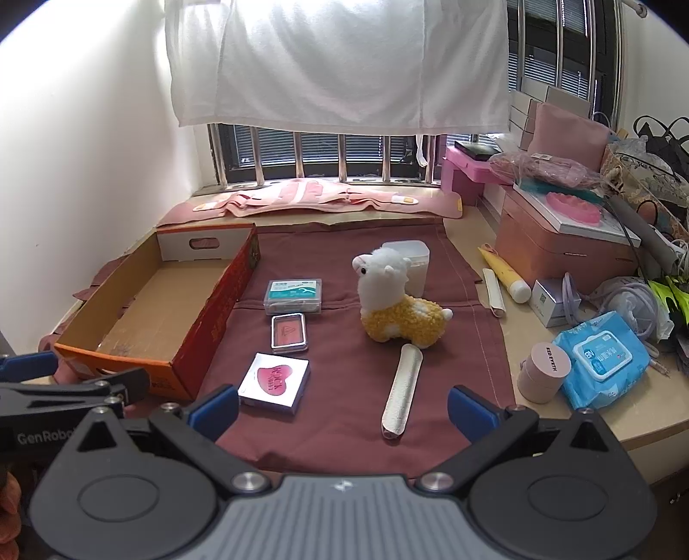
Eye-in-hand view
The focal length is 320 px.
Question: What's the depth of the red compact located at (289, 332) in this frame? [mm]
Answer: The distance between the lens and the red compact located at (289, 332) is 423 millimeters.

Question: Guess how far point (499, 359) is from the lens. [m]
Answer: Seen from the camera, point (499, 359) lies at a depth of 0.381 meters.

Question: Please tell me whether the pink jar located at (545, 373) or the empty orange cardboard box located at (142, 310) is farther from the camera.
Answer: Between the pink jar located at (545, 373) and the empty orange cardboard box located at (142, 310), the object deeper in the scene is the empty orange cardboard box.

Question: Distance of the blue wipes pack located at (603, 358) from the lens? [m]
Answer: The estimated depth of the blue wipes pack located at (603, 358) from the camera is 0.327 meters.

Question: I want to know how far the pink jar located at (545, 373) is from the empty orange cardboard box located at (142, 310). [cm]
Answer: The segment joining the pink jar located at (545, 373) and the empty orange cardboard box located at (142, 310) has a length of 59.8 centimeters.

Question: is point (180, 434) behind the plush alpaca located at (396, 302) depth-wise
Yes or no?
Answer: No

